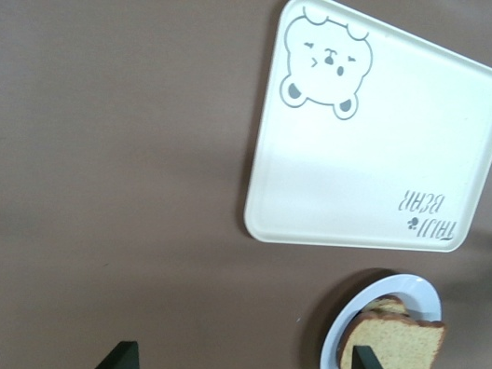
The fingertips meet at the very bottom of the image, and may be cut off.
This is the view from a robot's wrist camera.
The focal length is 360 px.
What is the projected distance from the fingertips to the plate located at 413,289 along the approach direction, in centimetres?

35.6 centimetres

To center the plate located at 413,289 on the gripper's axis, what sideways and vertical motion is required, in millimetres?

right by 220 millimetres / down by 59 millimetres

